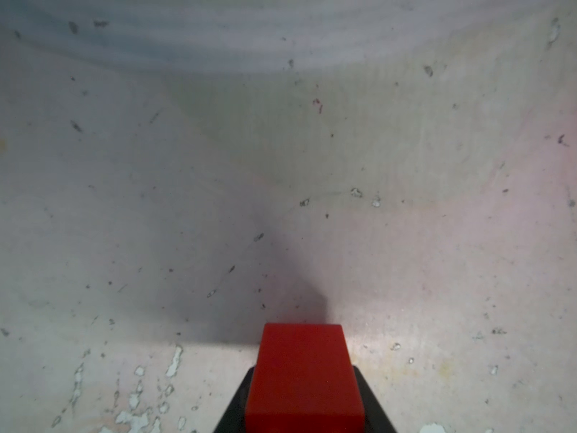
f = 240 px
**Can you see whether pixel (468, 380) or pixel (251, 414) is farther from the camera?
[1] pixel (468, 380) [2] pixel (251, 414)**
[1]

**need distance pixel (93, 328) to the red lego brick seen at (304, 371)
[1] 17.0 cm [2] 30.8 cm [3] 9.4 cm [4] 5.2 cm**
[3]

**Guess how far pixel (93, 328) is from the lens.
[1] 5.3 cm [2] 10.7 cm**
[2]

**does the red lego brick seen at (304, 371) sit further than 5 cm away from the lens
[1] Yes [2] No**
[1]

